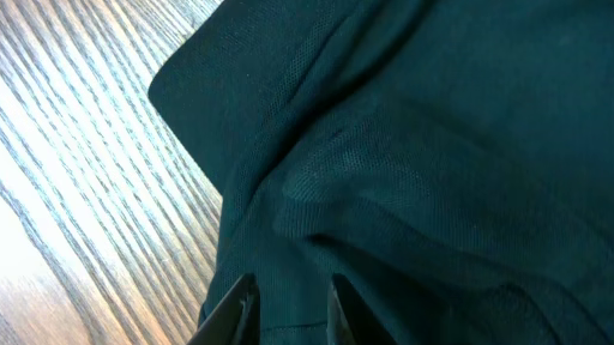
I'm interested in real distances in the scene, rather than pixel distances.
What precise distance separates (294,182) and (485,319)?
9.7 centimetres

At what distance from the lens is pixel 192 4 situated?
0.171 m

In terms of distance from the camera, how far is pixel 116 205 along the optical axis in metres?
0.185

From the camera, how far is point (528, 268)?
15.5 cm

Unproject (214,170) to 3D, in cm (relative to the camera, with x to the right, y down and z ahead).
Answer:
(-3.8, -0.1, 15.8)

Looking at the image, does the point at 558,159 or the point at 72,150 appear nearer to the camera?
the point at 558,159

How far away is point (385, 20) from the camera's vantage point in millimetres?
149

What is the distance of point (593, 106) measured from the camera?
0.510ft

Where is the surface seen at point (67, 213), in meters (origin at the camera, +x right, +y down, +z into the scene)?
(-0.118, 0.020, 0.188)

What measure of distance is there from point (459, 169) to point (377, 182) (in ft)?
0.107

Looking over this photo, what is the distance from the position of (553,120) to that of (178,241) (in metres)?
0.171

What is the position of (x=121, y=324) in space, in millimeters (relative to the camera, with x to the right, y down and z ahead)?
(-91, 75, 191)

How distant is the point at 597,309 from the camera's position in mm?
156

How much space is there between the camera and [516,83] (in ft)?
0.516

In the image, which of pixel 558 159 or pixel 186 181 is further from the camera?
pixel 186 181

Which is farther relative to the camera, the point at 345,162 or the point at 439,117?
the point at 439,117

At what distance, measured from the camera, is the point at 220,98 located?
0.153m

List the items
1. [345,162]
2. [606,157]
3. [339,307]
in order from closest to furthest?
[339,307], [345,162], [606,157]

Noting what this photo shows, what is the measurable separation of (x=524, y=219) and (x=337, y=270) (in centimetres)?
7.5

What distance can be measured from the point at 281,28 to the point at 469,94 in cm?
8.0

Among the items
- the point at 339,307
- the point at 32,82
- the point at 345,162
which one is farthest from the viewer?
the point at 32,82

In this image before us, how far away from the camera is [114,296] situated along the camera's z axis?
0.622 ft

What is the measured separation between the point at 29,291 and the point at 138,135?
0.100 metres
